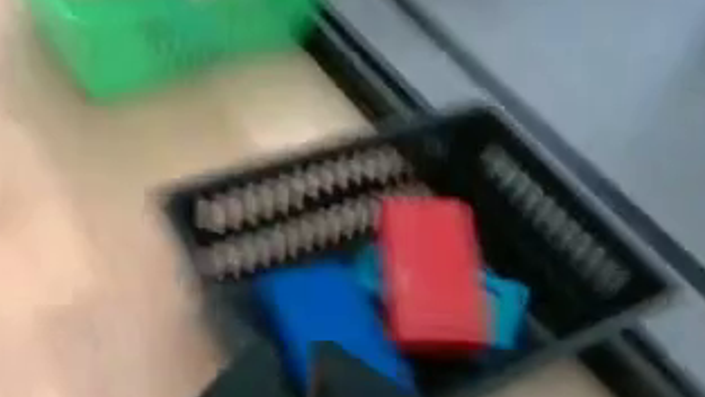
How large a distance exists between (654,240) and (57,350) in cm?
158.5

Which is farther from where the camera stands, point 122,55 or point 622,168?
point 622,168

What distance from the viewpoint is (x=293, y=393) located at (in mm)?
253

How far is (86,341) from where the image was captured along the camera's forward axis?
26.2 cm

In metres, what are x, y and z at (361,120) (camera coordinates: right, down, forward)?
(0.003, -0.040, 0.387)

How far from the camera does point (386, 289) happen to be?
0.28 metres

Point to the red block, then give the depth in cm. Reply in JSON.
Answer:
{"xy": [431, 276], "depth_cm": 28.1}

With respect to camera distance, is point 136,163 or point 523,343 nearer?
point 523,343

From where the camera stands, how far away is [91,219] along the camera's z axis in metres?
0.30

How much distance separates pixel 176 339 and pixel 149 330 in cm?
1.1

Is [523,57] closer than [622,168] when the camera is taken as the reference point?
No

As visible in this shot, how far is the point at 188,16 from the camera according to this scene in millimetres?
350

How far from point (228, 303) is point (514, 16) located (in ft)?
6.82

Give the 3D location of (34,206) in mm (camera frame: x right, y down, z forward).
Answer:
(-138, 3, 298)

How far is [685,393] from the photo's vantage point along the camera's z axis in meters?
0.29

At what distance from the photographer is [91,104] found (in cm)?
34.9

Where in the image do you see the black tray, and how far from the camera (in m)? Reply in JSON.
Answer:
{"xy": [555, 289], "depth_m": 0.307}

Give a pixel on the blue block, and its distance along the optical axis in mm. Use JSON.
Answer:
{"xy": [327, 319], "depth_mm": 274}

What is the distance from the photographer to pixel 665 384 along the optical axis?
290mm

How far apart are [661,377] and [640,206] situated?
1525 millimetres
